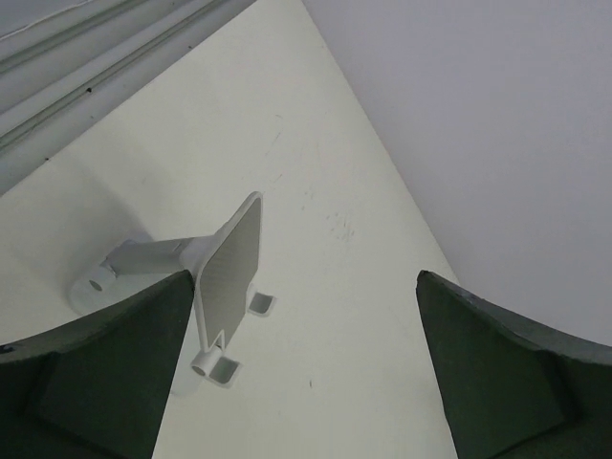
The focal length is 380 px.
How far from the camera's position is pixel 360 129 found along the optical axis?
0.586m

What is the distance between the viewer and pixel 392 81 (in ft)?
1.854

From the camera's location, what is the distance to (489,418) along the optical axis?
0.293ft

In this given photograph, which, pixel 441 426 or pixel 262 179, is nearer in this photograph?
pixel 262 179

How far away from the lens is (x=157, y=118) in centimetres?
29.4

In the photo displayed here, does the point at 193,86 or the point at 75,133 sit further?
the point at 193,86

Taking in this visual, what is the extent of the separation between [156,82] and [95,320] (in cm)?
26.3

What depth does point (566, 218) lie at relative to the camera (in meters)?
0.639

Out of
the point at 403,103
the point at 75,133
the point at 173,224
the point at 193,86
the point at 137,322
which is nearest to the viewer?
the point at 137,322

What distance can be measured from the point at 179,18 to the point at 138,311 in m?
0.363

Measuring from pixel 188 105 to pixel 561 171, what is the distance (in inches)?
22.26

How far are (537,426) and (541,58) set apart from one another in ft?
1.827

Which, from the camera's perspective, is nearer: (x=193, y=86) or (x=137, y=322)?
(x=137, y=322)

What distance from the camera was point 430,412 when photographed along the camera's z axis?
0.572 m

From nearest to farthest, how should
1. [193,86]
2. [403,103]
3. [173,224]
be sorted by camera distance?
1. [173,224]
2. [193,86]
3. [403,103]

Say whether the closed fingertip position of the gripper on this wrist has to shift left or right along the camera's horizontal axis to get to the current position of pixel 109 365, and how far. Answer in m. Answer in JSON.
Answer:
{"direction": "left", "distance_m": 0.045}

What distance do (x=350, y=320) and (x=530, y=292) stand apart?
0.541 meters

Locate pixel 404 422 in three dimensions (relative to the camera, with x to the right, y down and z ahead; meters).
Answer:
(0.129, 0.251, 0.501)

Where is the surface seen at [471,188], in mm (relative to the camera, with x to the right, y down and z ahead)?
(286, -82, 654)

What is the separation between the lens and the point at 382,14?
1.655 ft

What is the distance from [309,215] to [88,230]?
239 mm

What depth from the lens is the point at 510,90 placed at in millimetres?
523

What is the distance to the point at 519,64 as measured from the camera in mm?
496

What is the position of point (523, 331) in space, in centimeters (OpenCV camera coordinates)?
(4.9, 2.2, 8.5)

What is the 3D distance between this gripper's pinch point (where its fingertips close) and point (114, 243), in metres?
0.160

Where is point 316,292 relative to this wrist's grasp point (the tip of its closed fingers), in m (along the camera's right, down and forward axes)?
(0.010, 0.044, 0.258)

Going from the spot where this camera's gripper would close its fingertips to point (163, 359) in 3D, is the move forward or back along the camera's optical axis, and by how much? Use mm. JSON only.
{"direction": "back", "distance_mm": 31}
